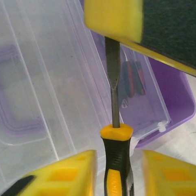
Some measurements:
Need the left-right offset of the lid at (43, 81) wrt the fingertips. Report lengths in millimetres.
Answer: left 115 mm
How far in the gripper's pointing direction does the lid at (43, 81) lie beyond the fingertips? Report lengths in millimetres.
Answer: around 164 mm
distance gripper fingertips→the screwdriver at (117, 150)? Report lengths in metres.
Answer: around 0.015 m
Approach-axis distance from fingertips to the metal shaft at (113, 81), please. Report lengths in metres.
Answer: around 0.009 m
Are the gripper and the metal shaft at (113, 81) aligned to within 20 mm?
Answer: nope
